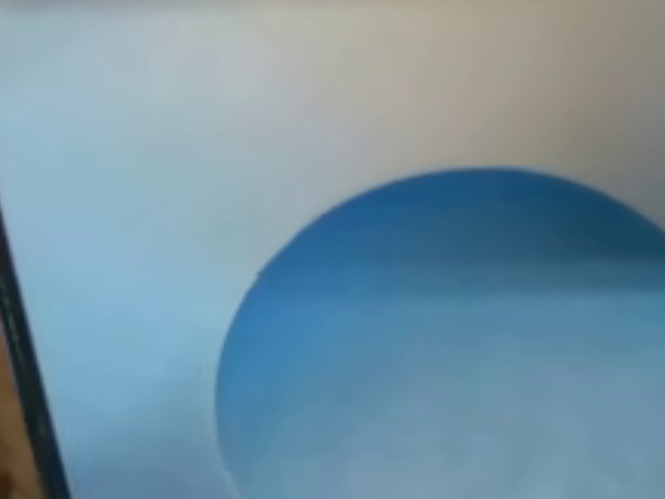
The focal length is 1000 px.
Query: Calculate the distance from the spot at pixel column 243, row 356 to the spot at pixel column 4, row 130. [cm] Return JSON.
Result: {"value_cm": 2.7}
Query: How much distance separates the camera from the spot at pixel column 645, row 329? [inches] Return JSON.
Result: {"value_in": 3.3}
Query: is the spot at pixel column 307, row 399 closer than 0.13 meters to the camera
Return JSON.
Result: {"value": true}
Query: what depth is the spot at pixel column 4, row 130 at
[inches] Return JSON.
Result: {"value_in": 3.3}
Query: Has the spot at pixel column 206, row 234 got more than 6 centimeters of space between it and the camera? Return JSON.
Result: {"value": true}
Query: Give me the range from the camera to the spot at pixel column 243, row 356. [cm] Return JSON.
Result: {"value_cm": 8.8}
